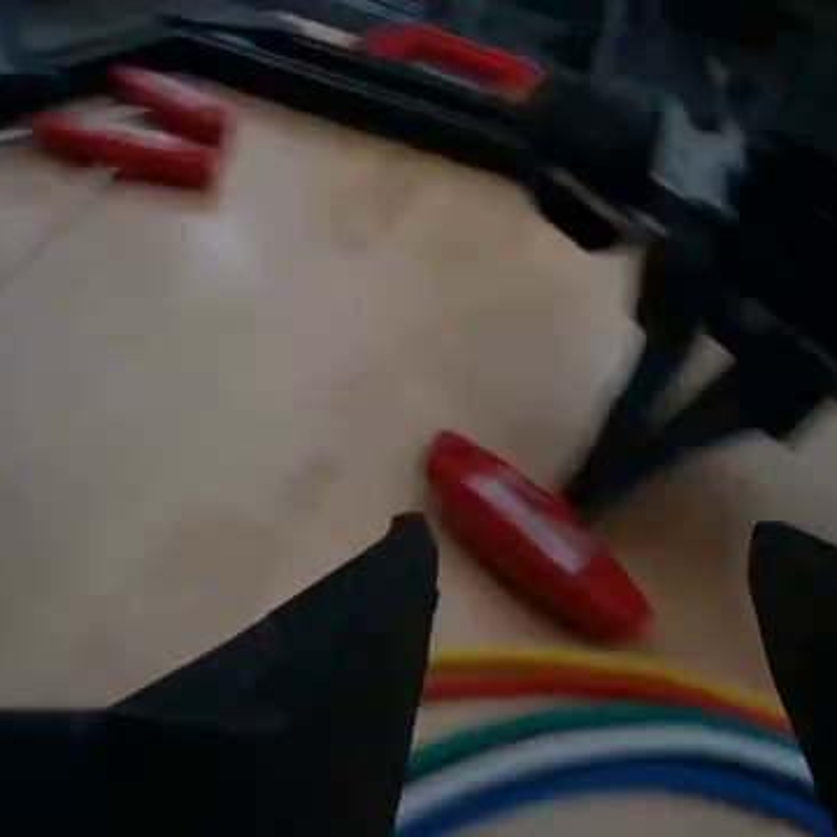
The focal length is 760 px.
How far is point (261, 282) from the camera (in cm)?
28.3
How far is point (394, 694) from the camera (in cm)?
8.4
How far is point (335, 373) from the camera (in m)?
0.254
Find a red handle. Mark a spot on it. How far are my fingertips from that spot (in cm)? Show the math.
Where the fingertips would meet: at (591, 556), depth ≈ 11.0 cm
Red handle: at (533, 559), depth ≈ 19.5 cm
Ahead = object depth − fingertip depth = 19.5 − 11.0 = 8.5 cm
Right of the fingertips ≈ -0.7 cm
Down from the fingertips ≈ 1.6 cm
Straight-line distance = √(ahead² + right² + down²) = √(8.5² + (-0.7)² + 1.6²) = 8.7 cm
